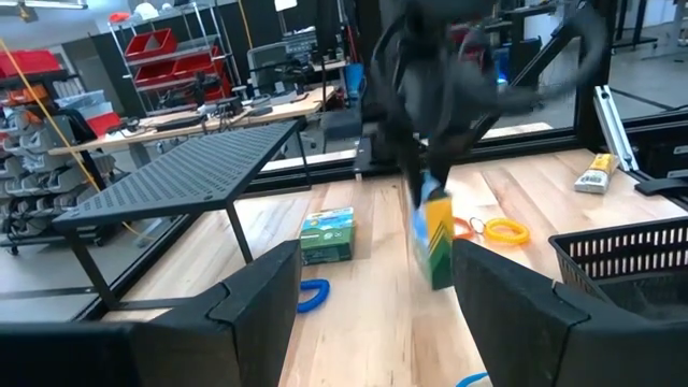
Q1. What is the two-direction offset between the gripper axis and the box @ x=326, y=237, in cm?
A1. You'd move 3.8 centimetres to the left and 15.0 centimetres down.

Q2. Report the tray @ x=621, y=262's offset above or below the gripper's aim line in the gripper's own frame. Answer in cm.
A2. Move the gripper 11.7 centimetres down.

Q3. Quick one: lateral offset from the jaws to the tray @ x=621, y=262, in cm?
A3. About 25.3 centimetres to the right.

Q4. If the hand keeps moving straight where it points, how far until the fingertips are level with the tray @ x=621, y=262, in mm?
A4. 193 millimetres forward.

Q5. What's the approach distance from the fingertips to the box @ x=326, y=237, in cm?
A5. Approximately 31.5 centimetres.

